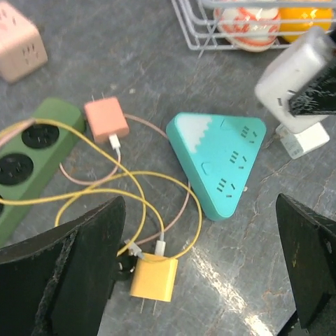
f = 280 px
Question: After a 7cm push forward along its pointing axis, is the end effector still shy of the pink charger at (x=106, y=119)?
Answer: yes

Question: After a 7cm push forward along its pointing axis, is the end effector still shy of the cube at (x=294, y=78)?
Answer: yes

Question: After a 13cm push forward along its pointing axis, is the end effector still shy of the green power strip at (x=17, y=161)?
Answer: no

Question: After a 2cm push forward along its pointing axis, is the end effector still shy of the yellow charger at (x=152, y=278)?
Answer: no

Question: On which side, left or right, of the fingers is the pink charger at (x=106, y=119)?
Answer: left

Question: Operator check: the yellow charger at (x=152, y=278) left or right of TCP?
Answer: left

